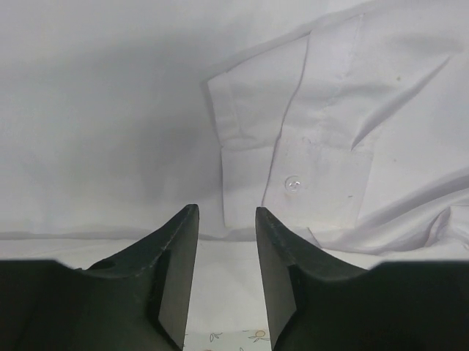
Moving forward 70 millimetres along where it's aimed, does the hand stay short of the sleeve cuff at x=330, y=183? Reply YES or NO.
NO
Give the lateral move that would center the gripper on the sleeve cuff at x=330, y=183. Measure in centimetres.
right by 7.2
